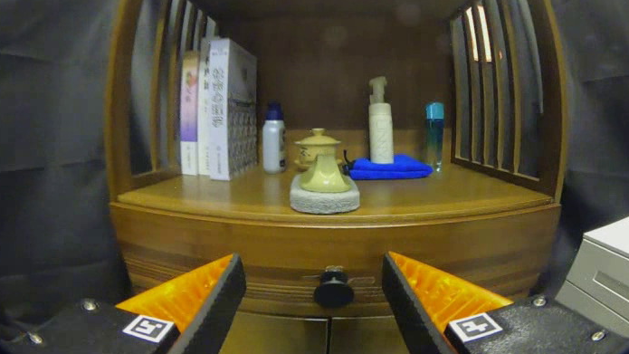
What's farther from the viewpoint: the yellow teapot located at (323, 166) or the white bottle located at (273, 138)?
the white bottle

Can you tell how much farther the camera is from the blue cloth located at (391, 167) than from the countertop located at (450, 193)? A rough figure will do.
about 10 centimeters

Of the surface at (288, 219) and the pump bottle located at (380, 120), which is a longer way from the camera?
the pump bottle located at (380, 120)

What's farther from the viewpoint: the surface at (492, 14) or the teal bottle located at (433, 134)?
the teal bottle located at (433, 134)

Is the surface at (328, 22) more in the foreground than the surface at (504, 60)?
no

